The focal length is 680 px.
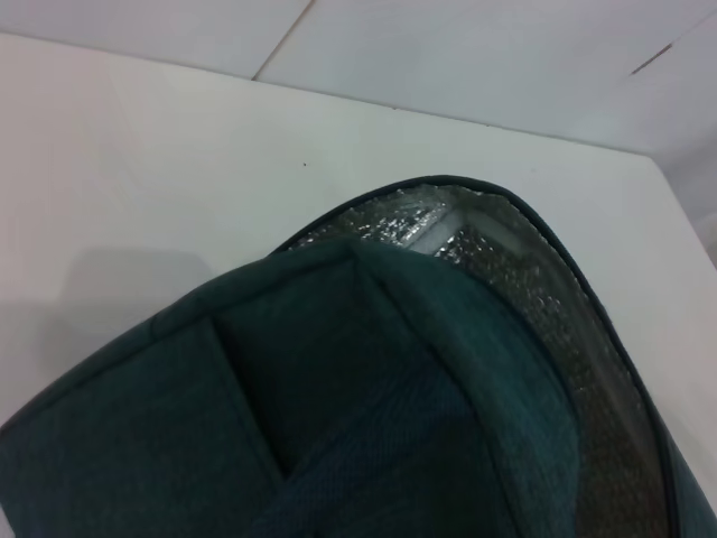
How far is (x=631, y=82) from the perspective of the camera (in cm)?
64.8

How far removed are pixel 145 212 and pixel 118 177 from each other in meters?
0.023

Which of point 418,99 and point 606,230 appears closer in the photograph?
point 418,99

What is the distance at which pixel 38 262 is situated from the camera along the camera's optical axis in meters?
0.309

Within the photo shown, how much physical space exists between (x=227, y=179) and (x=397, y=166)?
0.159m

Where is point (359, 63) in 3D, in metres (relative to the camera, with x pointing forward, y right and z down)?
(0.481, 0.005, -0.147)

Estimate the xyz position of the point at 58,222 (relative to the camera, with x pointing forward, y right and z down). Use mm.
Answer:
(325, -138, -23)

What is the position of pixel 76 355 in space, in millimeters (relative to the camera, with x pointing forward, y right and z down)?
(300, -119, 37)

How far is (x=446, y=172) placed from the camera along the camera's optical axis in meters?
0.560

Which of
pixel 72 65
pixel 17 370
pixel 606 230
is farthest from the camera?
pixel 606 230

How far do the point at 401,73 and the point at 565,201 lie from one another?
0.247 metres

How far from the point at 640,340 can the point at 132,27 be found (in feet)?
1.641

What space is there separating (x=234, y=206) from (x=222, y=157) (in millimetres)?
35

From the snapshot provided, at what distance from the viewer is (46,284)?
1.006ft

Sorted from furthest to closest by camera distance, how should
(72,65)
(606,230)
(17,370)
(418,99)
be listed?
(606,230) → (418,99) → (72,65) → (17,370)

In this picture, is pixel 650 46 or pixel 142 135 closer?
pixel 142 135

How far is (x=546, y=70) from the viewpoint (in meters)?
0.575

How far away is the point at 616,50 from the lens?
0.583 metres

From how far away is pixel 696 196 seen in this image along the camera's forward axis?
107.9cm

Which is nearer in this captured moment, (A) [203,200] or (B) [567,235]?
(A) [203,200]

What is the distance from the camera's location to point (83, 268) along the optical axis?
1.054 ft

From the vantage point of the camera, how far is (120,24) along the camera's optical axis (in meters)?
0.376

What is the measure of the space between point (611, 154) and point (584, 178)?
0.106 metres
